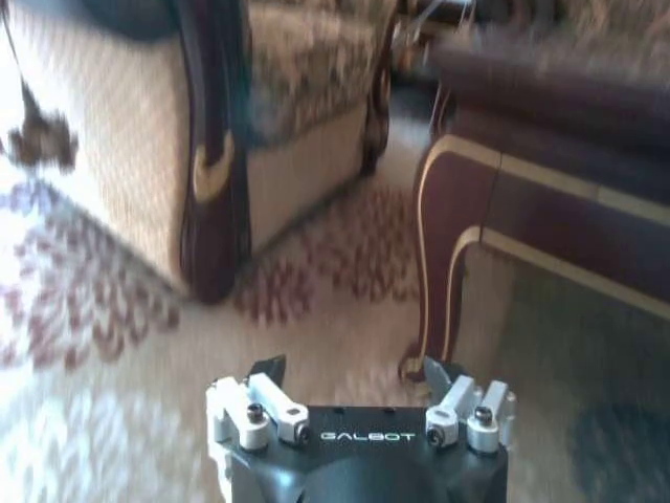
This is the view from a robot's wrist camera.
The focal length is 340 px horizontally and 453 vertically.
Can you tell how far the curved table leg seen at column 441, row 262 is from the camera?
A) 643 mm B) 1401 mm C) 3054 mm
A) 643 mm
Can you tell how far point column 197, row 103 is from the camera?
A) 663 mm B) 985 mm
A) 663 mm
Can you tell how far point column 605, row 378 is from the camera?
A) 750 mm B) 1525 mm
A) 750 mm
